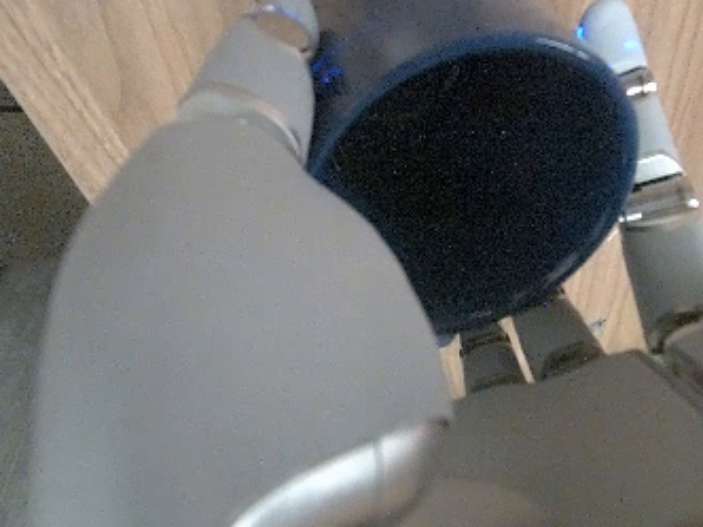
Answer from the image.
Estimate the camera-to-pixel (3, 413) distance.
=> The camera is 1.055 m from pixel (3, 413).
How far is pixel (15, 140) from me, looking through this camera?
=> Estimated at 1.147 m.
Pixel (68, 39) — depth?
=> That's 0.171 m.
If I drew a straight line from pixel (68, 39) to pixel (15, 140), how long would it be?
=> Approximately 1.213 m.
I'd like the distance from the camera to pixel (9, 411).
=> Its depth is about 1.056 m.
